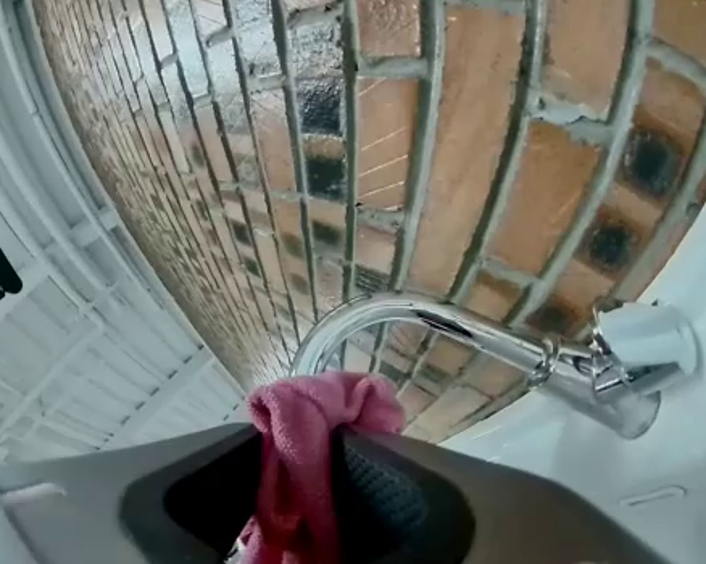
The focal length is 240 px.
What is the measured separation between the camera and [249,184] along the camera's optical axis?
0.974 ft

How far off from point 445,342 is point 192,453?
289mm

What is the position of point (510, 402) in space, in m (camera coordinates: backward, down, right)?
(-0.286, 0.151, 0.215)

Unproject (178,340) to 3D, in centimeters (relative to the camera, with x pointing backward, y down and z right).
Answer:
(-201.9, 58.5, -175.7)

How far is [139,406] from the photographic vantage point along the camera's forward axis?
180.0 cm

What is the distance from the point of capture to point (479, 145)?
0.511ft

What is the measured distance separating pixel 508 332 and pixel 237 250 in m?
0.43

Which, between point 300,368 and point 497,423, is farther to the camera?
point 497,423

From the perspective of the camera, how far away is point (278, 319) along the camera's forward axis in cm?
52.7

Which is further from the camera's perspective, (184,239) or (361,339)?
(184,239)

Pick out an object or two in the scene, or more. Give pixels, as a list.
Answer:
- cloth (297,519)

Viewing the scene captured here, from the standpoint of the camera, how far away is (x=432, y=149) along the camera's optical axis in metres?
0.17

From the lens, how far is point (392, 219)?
0.755ft

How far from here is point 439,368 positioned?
1.072 feet

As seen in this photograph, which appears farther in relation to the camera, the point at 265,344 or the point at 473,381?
the point at 265,344

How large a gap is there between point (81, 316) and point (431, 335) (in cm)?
214.7

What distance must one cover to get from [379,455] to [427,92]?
0.21 m

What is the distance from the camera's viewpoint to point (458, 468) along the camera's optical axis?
57mm
